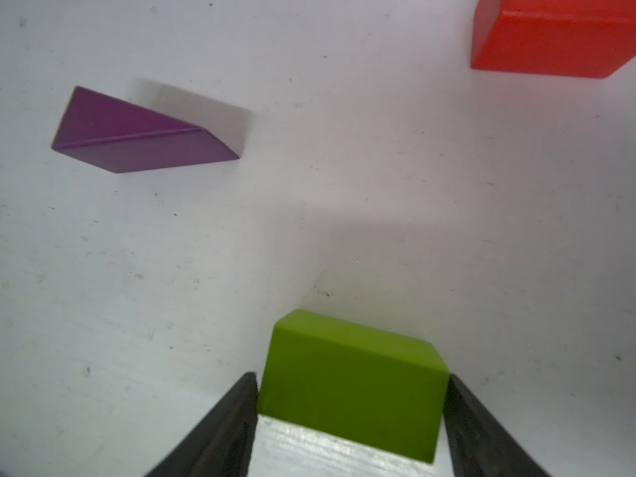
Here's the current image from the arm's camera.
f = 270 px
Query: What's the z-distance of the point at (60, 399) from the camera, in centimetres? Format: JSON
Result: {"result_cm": 13.8}
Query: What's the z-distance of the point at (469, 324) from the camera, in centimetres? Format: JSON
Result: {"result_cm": 10.9}
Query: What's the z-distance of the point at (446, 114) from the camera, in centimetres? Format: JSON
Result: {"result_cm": 11.6}
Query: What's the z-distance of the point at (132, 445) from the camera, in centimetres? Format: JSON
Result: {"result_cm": 13.1}
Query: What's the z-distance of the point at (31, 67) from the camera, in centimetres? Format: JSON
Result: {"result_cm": 15.5}
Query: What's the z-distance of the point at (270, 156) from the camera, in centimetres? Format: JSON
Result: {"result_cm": 12.9}
